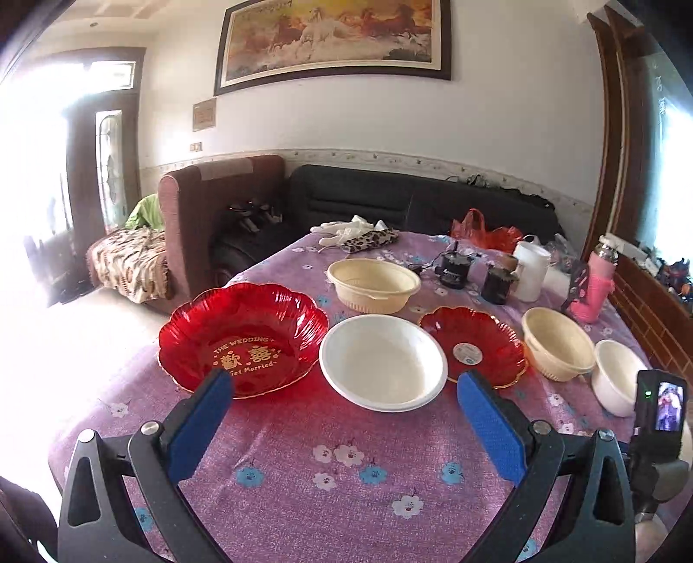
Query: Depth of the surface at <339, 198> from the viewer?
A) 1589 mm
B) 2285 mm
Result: A
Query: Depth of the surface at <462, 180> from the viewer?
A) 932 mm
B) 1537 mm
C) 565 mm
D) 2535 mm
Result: B
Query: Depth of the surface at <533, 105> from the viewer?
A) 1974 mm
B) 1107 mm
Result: B
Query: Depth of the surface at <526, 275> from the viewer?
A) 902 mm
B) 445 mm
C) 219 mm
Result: B
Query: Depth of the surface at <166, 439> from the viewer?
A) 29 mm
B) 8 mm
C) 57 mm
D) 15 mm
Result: C
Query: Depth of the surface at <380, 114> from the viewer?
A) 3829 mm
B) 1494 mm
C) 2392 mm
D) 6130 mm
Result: B
